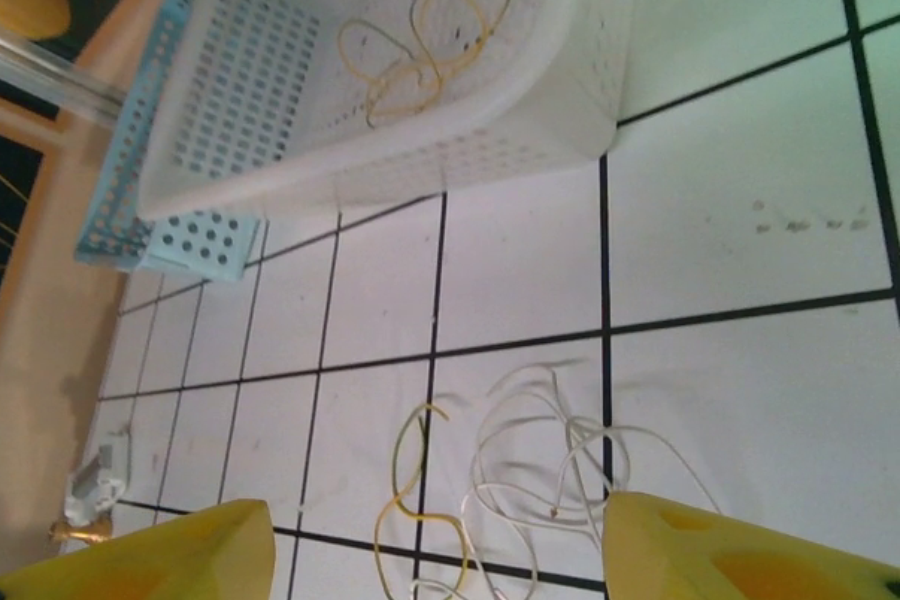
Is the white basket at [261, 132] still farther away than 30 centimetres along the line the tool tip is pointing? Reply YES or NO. YES
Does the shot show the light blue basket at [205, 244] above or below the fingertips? above
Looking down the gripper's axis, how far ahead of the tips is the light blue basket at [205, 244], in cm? 37.2 centimetres
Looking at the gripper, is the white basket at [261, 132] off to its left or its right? left
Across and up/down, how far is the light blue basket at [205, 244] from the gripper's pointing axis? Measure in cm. left by 17.5 centimetres, down by 8.8 centimetres
